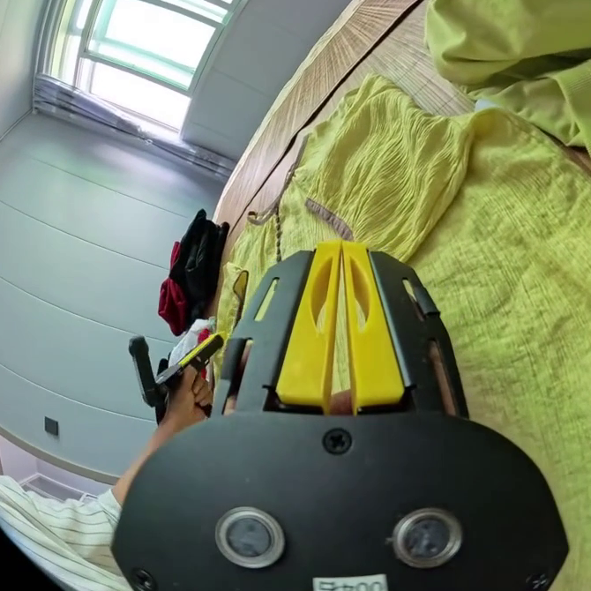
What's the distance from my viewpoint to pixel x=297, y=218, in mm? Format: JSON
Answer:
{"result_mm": 399}
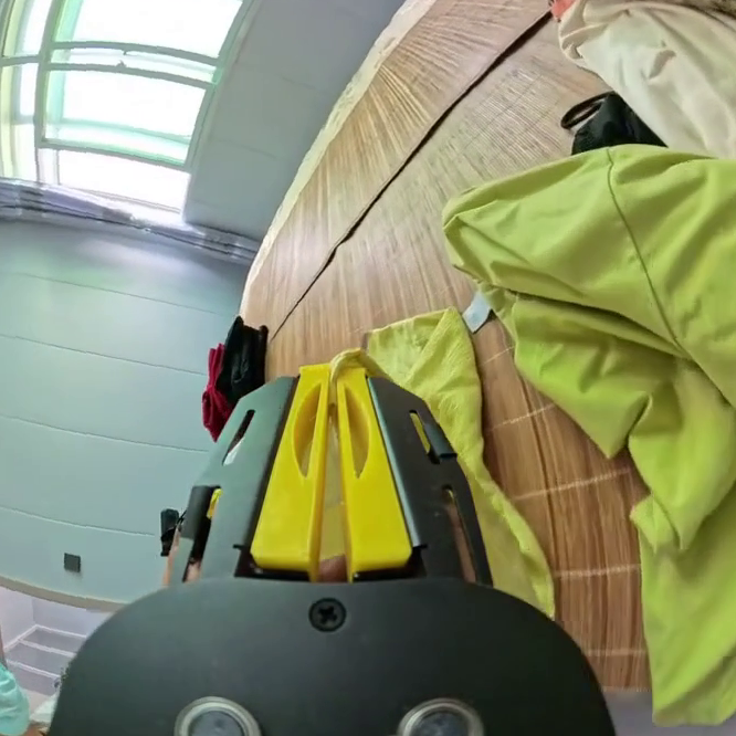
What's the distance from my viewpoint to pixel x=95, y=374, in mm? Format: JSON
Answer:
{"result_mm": 1865}
